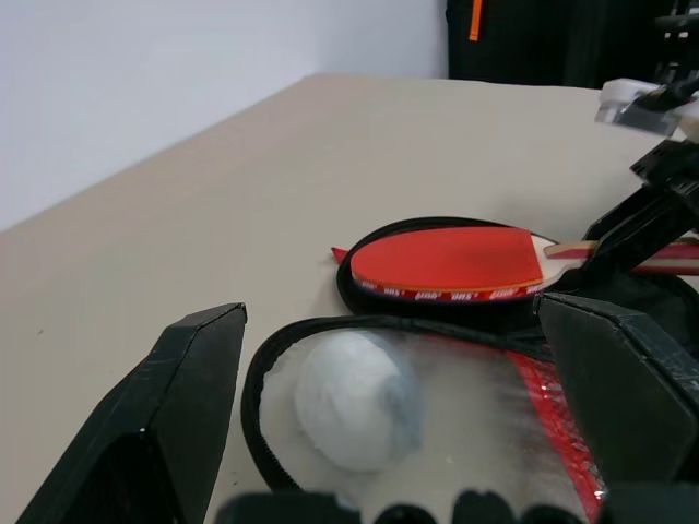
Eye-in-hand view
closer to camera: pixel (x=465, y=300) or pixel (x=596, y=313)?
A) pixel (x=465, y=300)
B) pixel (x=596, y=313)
B
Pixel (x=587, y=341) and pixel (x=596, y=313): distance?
6 millimeters.
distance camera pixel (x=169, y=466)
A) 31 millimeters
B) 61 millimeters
B
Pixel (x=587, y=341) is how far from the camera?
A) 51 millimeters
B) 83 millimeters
B
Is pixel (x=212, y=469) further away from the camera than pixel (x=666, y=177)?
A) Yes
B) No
B
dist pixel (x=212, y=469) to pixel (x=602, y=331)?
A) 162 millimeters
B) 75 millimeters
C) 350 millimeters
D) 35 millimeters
B
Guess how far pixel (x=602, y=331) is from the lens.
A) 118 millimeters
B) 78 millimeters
B
